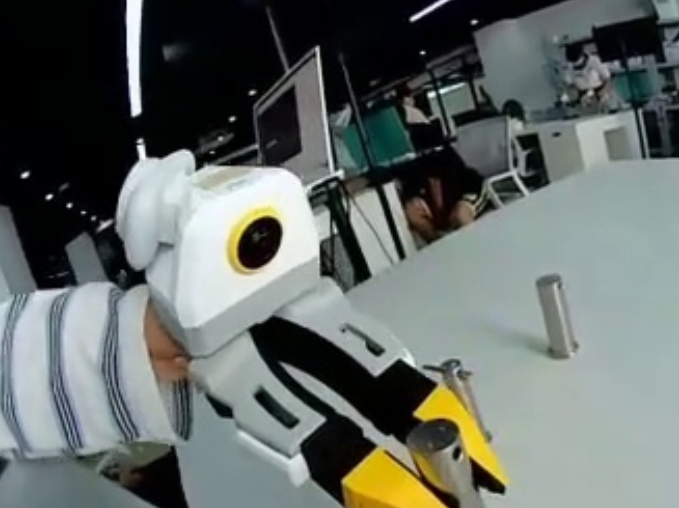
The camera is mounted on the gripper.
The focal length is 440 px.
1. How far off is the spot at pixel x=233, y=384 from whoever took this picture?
174 millimeters
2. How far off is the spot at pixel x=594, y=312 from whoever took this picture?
342 millimeters
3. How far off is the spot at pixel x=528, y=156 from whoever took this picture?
3481 millimeters
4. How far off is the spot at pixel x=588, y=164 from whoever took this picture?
3074 millimeters
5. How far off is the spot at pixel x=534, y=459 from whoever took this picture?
218 millimeters
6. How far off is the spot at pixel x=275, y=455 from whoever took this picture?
153 millimeters
